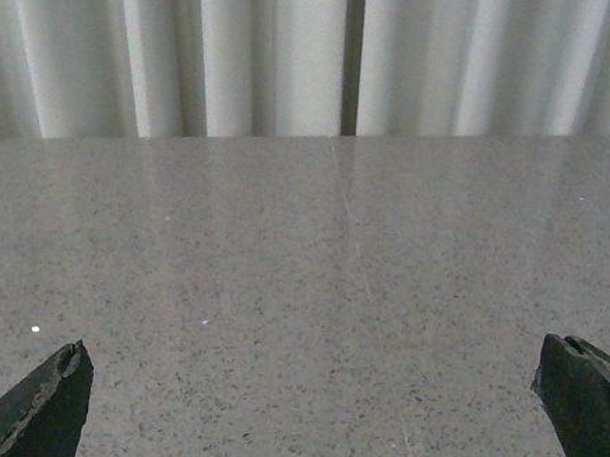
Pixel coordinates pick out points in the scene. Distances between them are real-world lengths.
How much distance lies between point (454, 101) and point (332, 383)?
1.544 ft

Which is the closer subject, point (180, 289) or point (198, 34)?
point (180, 289)

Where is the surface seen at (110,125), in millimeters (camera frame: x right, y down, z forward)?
(-248, -132, 692)

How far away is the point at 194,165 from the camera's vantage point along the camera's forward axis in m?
0.573

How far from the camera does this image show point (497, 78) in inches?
26.34

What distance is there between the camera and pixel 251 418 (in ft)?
0.952

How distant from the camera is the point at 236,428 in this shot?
28.4 centimetres

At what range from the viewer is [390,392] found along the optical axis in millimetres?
313

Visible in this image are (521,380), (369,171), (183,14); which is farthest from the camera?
(183,14)

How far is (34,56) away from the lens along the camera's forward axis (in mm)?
600

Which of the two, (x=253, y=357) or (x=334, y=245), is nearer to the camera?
(x=253, y=357)

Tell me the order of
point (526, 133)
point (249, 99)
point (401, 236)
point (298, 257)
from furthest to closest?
1. point (526, 133)
2. point (249, 99)
3. point (401, 236)
4. point (298, 257)

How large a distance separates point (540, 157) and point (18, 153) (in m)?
0.569

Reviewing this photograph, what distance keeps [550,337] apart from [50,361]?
0.086 metres

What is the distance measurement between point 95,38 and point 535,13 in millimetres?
506

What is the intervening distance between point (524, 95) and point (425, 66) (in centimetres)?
13.0

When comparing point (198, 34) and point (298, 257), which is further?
point (198, 34)

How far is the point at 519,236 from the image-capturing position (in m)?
0.471

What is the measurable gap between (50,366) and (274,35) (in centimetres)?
61.3

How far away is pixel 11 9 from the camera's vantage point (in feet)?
1.938

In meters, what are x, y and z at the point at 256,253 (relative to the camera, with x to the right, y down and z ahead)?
(-0.038, 0.020, 0.432)

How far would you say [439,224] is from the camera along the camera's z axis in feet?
1.587

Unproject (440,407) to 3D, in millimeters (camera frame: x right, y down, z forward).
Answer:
(72, 96, 305)
